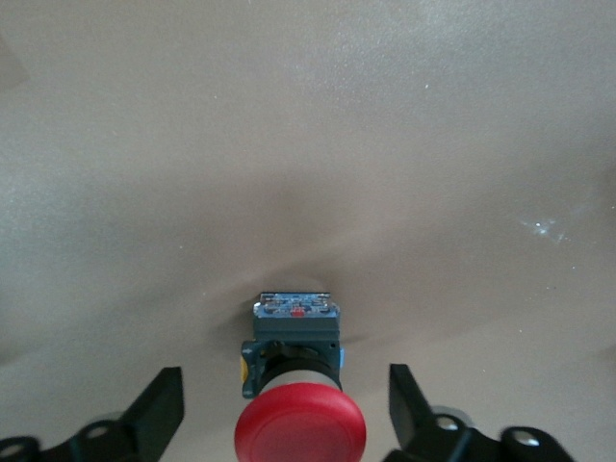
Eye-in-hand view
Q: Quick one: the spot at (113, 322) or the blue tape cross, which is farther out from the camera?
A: This image doesn't seem to have a blue tape cross in it.
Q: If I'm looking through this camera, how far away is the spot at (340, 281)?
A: about 0.174 metres
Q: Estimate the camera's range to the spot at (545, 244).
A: about 0.178 metres
